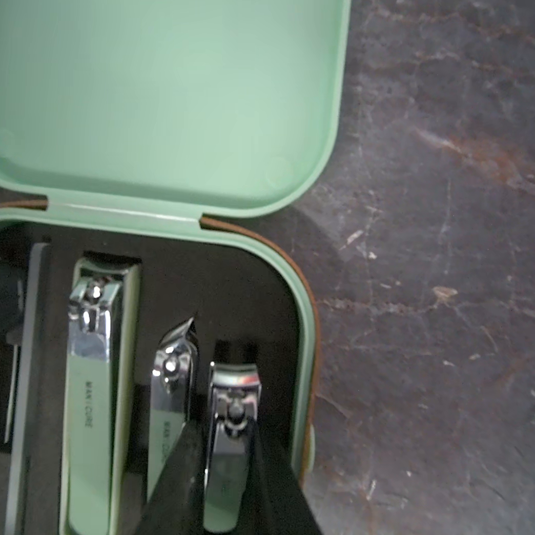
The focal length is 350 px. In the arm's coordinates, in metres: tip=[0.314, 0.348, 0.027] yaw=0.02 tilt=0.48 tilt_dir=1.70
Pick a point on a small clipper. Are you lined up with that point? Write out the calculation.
Small clipper: at (175, 362)
Where the gripper would land: (235, 423)
Gap right in the picture ≈ -0.017 m
Gap up in the picture ≈ 0.023 m
Picture right, in the arm's axes = (cos(yaw), sin(yaw)) = (cos(0.02), sin(0.02)) = (1.000, 0.020)
Picture up, in the arm's axes = (-sin(yaw), cos(yaw)) = (-0.020, 1.000)
Move = gap right * picture right + gap up * picture up = -0.017 * (1.000, 0.020) + 0.023 * (-0.020, 1.000) = (-0.017, 0.023) m
Target = tip + move = (0.314, 0.348) + (-0.017, 0.023) = (0.297, 0.371) m
Length of the move = sqrt((-0.017)^2 + 0.023^2) = 0.029 m
Lined up (within 0.02 m)? 0.029 >= 0.02, so no
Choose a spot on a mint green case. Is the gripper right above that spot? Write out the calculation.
Mint green case: at (144, 80)
Where the gripper would land: (235, 423)
Gap right in the picture ≈ -0.029 m
Gap up in the picture ≈ 0.103 m
Picture right, in the arm's axes = (cos(yaw), sin(yaw)) = (cos(0.02), sin(0.02)) = (1.000, 0.020)
Picture up, in the arm's axes = (-sin(yaw), cos(yaw)) = (-0.020, 1.000)
Move = gap right * picture right + gap up * picture up = -0.029 * (1.000, 0.020) + 0.103 * (-0.020, 1.000) = (-0.031, 0.102) m
Target = tip + move = (0.314, 0.348) + (-0.031, 0.102) = (0.283, 0.450) m
Length of the move = sqrt((-0.031)^2 + 0.102^2) = 0.107 m
Lined up (within 0.02 m)? 0.107 >= 0.02, so no
